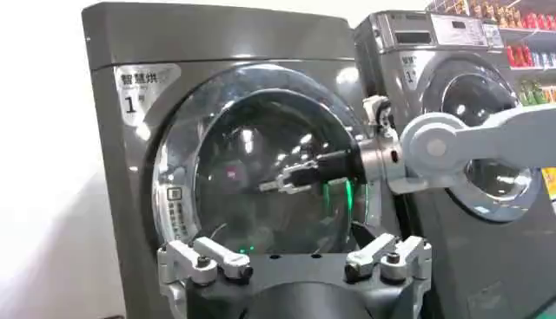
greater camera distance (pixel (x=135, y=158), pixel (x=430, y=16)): pixel (x=430, y=16)
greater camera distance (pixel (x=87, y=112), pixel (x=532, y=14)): pixel (x=532, y=14)
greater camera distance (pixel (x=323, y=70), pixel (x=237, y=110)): pixel (x=323, y=70)
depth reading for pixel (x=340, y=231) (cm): 63.7
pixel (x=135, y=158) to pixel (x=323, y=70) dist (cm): 49.8
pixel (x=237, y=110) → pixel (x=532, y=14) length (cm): 333.4
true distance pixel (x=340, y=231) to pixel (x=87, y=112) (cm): 116.9
